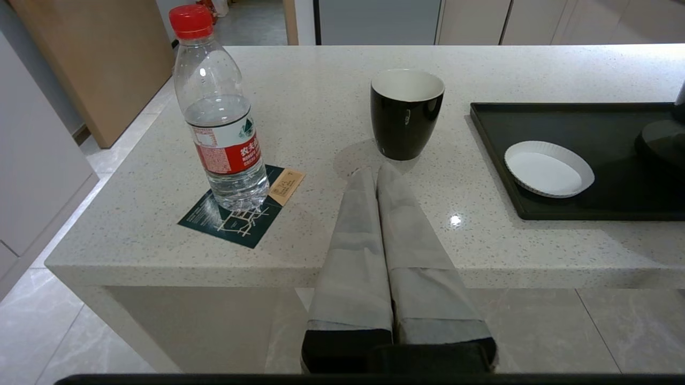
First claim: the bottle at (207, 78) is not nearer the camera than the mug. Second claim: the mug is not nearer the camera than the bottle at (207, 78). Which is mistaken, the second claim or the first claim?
The first claim
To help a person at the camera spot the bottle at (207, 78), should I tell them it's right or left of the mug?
Left
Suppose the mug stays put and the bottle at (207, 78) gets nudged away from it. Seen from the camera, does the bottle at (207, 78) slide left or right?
Left
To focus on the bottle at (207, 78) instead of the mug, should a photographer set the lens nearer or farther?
Nearer
